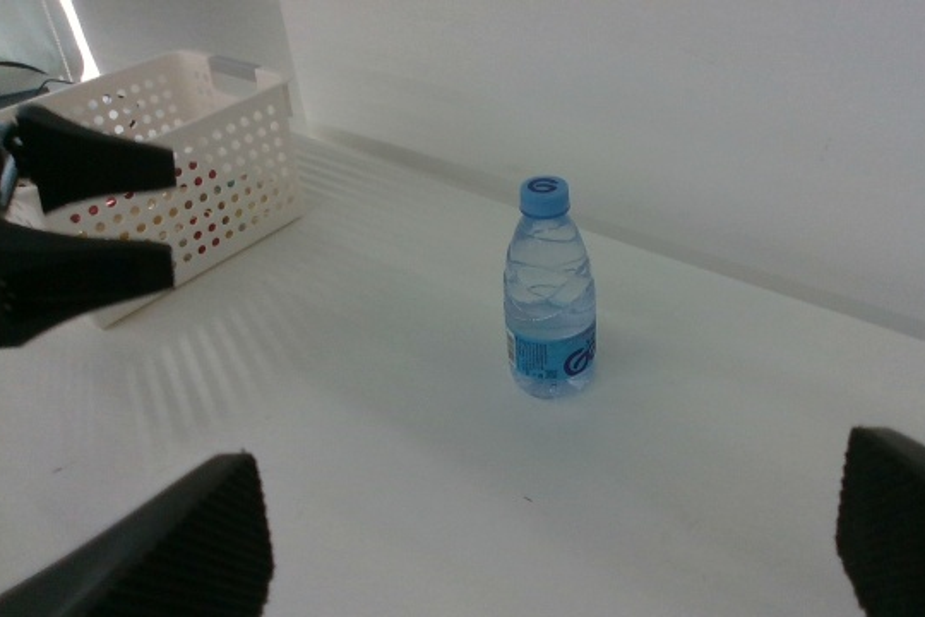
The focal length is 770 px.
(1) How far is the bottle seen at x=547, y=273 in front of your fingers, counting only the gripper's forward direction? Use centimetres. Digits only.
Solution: 39.7
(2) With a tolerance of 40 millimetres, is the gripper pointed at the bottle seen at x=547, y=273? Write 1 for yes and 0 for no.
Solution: 0
